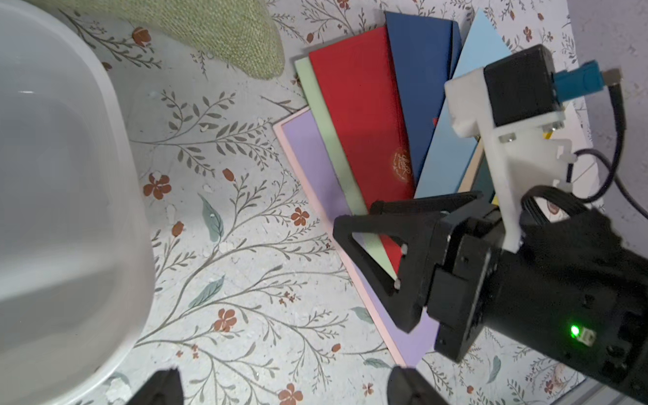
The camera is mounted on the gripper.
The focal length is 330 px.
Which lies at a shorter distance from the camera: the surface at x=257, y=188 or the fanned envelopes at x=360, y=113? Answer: The surface at x=257, y=188.
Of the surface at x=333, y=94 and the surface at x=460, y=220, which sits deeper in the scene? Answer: The surface at x=333, y=94.
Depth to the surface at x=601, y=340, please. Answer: Approximately 6.2 inches.
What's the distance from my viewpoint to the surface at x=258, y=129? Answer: Approximately 9.3 inches.
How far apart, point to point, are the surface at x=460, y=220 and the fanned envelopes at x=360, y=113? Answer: Approximately 5.3 inches.
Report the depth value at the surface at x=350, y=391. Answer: Approximately 10.1 inches.
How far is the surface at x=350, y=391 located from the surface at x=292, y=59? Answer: Approximately 9.7 inches.
